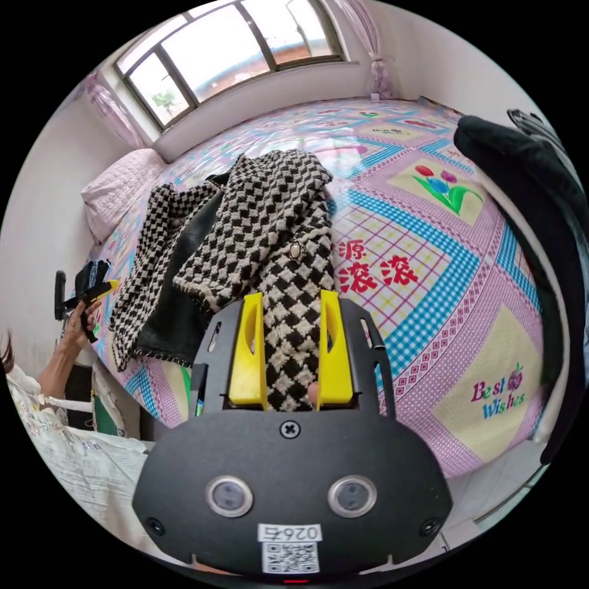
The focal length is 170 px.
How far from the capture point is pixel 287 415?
4.9 centimetres

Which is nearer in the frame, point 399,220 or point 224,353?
point 224,353

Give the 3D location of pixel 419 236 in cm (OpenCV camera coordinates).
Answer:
(15.4, -7.8, 17.4)

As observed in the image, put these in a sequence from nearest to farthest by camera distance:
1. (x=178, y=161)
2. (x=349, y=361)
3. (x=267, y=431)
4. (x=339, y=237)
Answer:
(x=267, y=431), (x=349, y=361), (x=339, y=237), (x=178, y=161)

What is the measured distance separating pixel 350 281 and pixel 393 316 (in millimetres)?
58

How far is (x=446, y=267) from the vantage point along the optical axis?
0.494 feet

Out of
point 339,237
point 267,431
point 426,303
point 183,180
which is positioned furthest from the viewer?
point 183,180

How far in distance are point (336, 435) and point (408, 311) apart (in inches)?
5.84

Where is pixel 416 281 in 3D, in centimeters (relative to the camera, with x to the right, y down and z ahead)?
(12.8, -2.0, 15.7)

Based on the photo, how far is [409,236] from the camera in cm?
17.8

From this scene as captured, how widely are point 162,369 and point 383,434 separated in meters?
0.302

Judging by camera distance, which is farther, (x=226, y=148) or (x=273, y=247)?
(x=226, y=148)

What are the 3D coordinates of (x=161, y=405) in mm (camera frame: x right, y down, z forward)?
(-209, 164, 191)

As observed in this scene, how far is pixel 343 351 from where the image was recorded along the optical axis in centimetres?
7.8

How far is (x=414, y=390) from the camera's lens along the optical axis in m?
0.123

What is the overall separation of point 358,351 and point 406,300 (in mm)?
114

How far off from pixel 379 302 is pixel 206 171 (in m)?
0.735

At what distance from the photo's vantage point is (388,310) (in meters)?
0.156

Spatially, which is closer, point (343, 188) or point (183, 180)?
point (343, 188)

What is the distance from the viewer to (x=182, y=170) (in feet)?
2.315

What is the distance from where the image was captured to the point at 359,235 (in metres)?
0.199

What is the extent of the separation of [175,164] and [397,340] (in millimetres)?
1780

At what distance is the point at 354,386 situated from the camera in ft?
0.210
